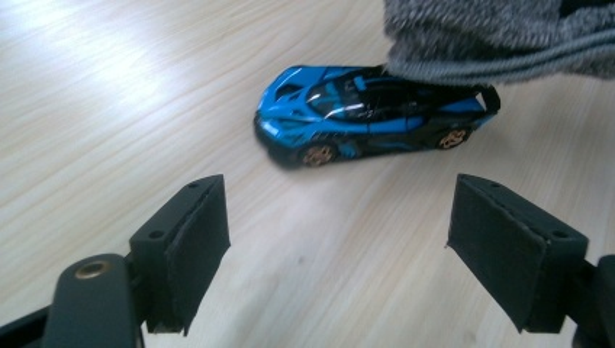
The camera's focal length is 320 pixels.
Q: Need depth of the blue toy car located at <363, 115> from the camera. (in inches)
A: 7.3 inches from the camera.
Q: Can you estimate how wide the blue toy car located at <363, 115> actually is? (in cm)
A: Around 5.5 centimetres, I'd say.
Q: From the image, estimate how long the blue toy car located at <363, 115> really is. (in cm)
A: It's 15.2 centimetres long.
